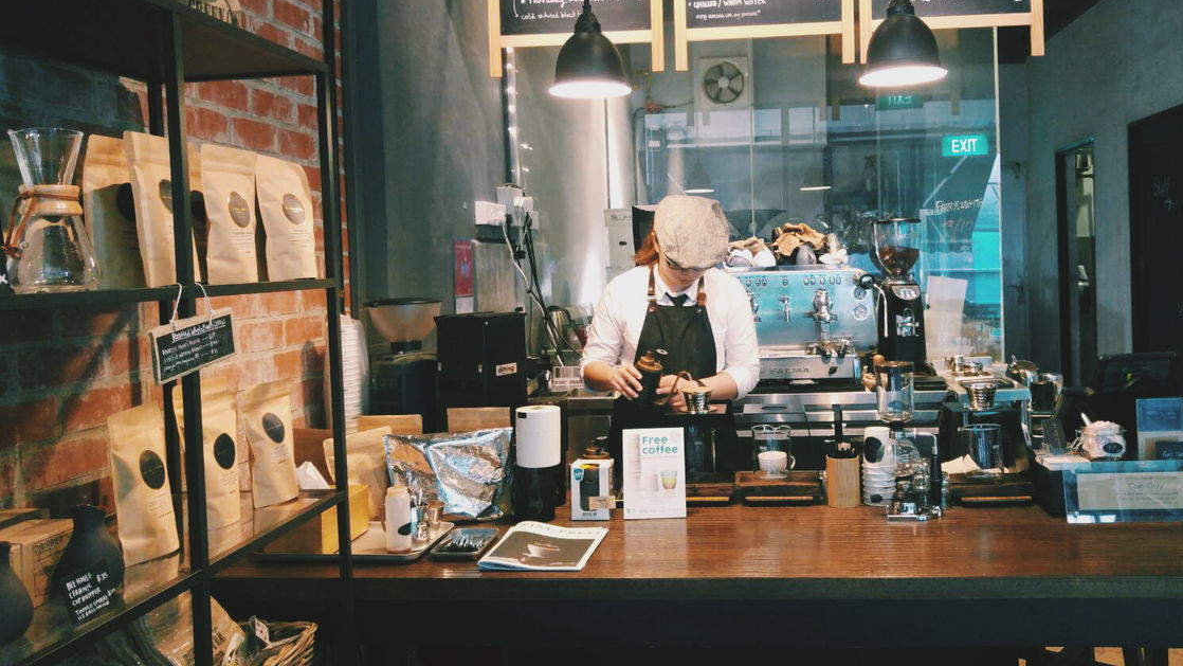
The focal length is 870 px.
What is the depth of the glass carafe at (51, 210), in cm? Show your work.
Edges: (38, 127), (55, 293)
Actual span: about 23.3 cm
Span in the image = sqrt((55 - 38)^2 + (293 - 127)^2) = 167 px
Distance from the camera = focal length * actual span / span in the image = 870 * 23.3 / 167 = 121.4 cm
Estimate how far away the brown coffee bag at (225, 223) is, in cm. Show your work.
Edges: (227, 146), (232, 283)
Actual span: about 24.7 cm
Span in the image = sqrt((232 - 227)^2 + (283 - 146)^2) = 137 px
Distance from the camera = focal length * actual span / span in the image = 870 * 24.7 / 137 = 156.9 cm
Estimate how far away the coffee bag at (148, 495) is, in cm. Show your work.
Edges: (131, 408), (152, 561)
Actual span: about 24.6 cm
Span in the image = sqrt((152 - 131)^2 + (561 - 408)^2) = 154 px
Distance from the camera = focal length * actual span / span in the image = 870 * 24.6 / 154 = 139.0 cm
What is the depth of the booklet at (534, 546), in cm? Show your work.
Edges: (478, 568), (607, 529)
Actual span: about 29.7 cm
Span in the image = sqrt((607 - 478)^2 + (568 - 529)^2) = 135 px
Distance from the camera = focal length * actual span / span in the image = 870 * 29.7 / 135 = 191.4 cm
